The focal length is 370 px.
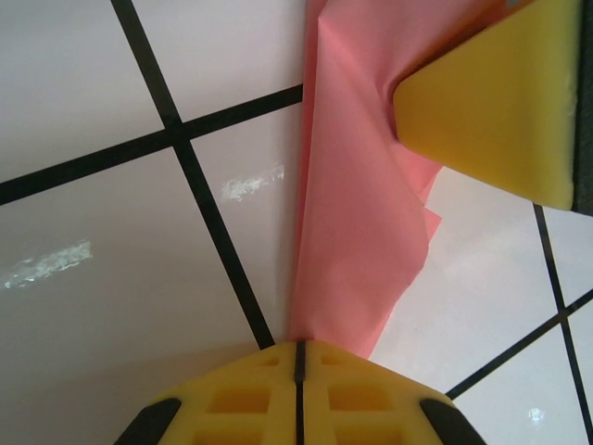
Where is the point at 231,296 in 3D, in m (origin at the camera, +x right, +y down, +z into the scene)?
(-0.015, 0.017, 0.088)

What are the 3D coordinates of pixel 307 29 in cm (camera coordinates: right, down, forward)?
(0.3, -4.7, 8.8)

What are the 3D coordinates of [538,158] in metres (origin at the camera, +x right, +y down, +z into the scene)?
(0.041, -0.011, 0.061)

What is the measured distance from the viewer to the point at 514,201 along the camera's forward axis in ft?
0.39

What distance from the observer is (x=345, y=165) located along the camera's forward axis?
0.09 metres

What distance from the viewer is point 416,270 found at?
3.99 inches

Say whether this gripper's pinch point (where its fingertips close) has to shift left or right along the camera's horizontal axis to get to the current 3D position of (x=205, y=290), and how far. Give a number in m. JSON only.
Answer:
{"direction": "left", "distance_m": 0.022}

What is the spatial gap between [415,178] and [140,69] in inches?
2.85

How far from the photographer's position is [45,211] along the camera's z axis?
0.07m

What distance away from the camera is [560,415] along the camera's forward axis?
0.13 meters

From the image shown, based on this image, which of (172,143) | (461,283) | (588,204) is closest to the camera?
(588,204)

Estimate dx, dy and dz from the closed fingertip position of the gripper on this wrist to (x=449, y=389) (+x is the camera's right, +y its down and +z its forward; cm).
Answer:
(4.7, 1.8, 2.0)

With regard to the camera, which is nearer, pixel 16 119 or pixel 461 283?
pixel 16 119

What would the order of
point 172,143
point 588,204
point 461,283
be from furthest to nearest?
point 461,283 > point 172,143 > point 588,204

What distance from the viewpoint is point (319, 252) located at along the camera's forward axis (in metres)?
0.09

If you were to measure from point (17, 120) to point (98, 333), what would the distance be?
0.149 feet

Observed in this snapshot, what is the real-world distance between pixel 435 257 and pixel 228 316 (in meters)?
0.06

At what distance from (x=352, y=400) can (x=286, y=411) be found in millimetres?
18

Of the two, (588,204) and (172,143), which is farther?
(172,143)

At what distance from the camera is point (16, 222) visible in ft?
0.23

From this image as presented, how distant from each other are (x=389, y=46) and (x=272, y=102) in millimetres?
30

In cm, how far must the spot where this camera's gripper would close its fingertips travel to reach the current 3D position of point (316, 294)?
1.7

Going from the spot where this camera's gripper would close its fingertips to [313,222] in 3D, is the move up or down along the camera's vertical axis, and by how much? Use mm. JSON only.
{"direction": "up", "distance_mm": 35}

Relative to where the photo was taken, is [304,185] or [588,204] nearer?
[588,204]

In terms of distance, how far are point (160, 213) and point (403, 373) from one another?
8.1 cm

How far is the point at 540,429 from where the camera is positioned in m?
0.13

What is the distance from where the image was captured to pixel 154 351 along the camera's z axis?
0.08m
